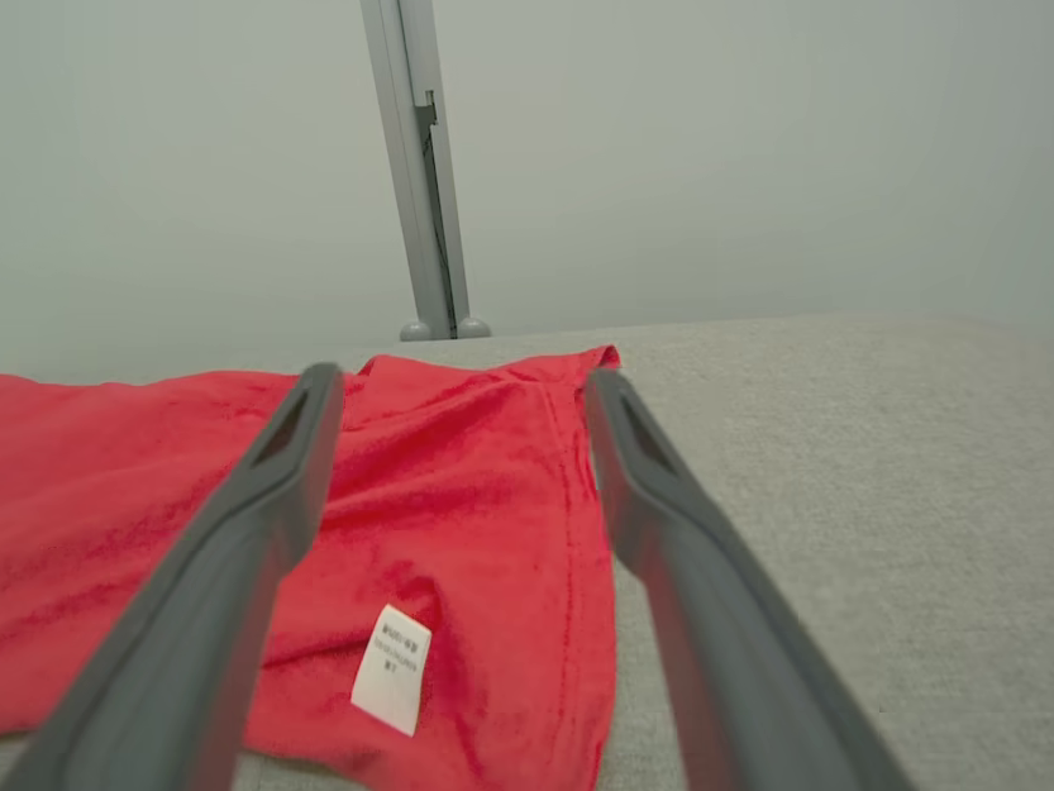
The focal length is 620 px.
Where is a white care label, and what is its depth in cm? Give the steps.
Position in the image: (387, 685)
Edges: (380, 718), (413, 620)
Span in pixels = √((413 − 380)² + (718 − 620)²) = 103 px
Real span ≈ 3.1 cm
Distance from the camera = focal length × real span / span in pixels = 620 × 3.1 / 103 = 18.7 cm
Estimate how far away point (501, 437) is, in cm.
28.8
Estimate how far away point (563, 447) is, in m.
0.28
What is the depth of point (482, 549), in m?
0.25
